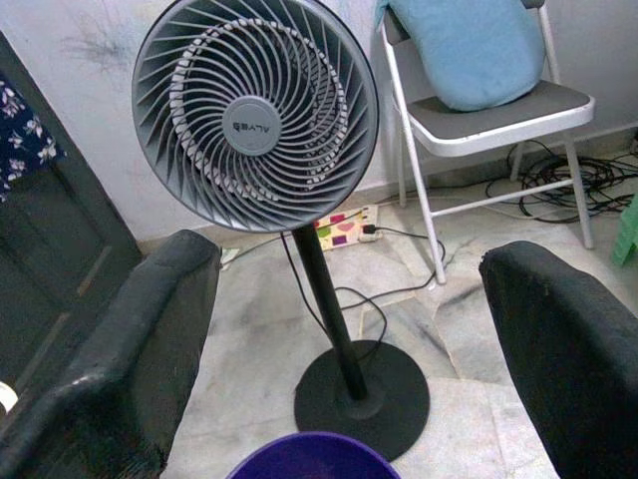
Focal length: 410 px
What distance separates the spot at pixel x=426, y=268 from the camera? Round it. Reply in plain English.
About 112 cm.
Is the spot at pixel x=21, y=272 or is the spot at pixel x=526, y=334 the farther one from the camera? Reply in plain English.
The spot at pixel x=21, y=272, by depth.
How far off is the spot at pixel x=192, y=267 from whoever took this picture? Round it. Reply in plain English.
It's about 8 cm away.
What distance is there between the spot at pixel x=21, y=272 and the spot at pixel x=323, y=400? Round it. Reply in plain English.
It's about 80 cm.
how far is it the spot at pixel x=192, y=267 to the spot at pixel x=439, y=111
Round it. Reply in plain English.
Approximately 106 cm.
